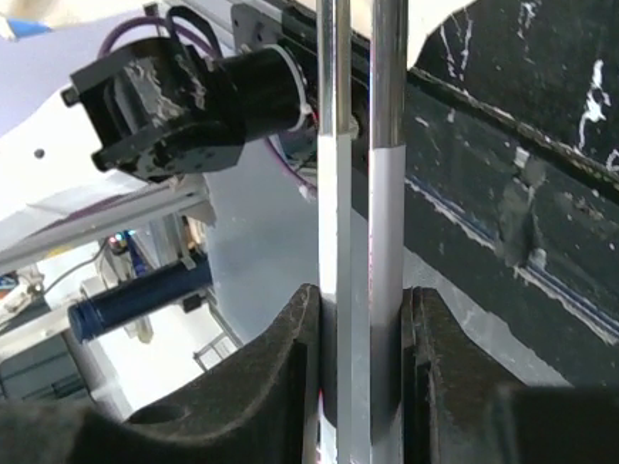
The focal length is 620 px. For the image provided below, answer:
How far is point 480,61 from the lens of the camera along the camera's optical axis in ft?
0.991

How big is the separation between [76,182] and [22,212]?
0.137 ft

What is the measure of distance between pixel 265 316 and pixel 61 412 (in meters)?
0.760

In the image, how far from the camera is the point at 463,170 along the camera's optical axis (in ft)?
1.149

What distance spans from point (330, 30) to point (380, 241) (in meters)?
0.041

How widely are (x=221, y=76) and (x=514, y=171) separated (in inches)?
8.40

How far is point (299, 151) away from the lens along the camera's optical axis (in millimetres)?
523

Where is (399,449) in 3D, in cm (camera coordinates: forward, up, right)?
(12.2, -4.3, 1.8)

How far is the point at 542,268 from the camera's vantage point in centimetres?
31.7

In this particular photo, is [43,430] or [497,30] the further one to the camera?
[497,30]

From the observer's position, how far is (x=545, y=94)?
0.272 metres

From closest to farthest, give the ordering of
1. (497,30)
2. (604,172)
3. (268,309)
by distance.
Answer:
(604,172)
(497,30)
(268,309)

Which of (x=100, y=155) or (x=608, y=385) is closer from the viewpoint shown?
(x=608, y=385)

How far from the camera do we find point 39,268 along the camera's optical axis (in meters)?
1.340

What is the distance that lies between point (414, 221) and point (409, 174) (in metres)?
0.032

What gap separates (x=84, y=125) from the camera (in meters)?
0.398

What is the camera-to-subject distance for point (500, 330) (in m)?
0.370

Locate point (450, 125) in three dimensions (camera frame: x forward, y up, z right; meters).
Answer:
(0.345, 0.061, 0.081)

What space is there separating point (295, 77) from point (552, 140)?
218 mm

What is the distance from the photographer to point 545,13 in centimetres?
25.6

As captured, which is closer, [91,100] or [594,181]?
[594,181]

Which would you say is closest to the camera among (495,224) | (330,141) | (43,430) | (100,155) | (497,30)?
(43,430)

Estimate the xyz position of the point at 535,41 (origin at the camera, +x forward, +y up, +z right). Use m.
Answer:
(0.266, 0.086, 0.102)
